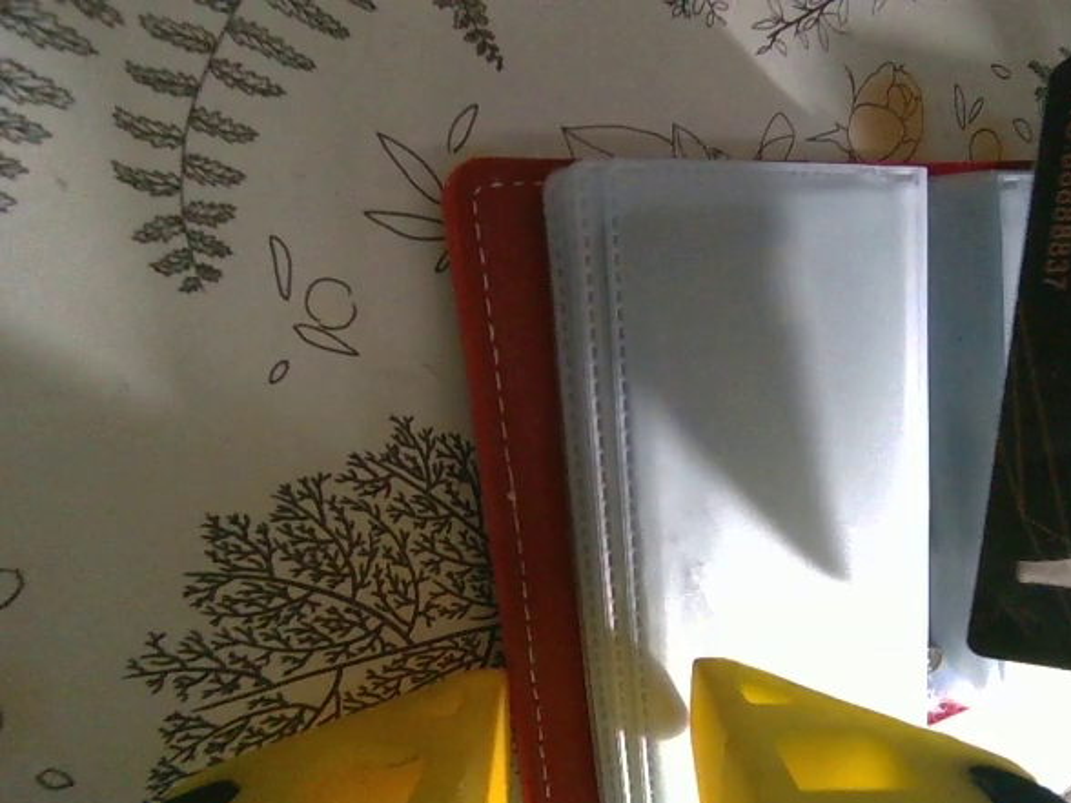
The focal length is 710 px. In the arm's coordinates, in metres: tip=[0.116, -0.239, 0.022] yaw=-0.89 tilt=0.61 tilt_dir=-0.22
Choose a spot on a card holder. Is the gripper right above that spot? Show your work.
Card holder: at (765, 419)
Spot straight below the gripper: (602, 697)
Gap right in the image ≈ 0.022 m
Gap up in the image ≈ 0.036 m
Image right, in the arm's axes = (cos(yaw), sin(yaw)) = (cos(-0.89), sin(-0.89)) = (0.629, -0.777)
Image up, in the arm's axes = (-sin(yaw), cos(yaw)) = (0.777, 0.629)
Move = gap right * image right + gap up * image up = 0.022 * (0.629, -0.777) + 0.036 * (0.777, 0.629) = (0.042, 0.006) m
New position = tip + move = (0.116, -0.239) + (0.042, 0.006) = (0.158, -0.233) m
Length of the move = sqrt(0.042^2 + 0.006^2) = 0.042 m
Lined up (within 0.02 m)? 0.042 >= 0.02, so no
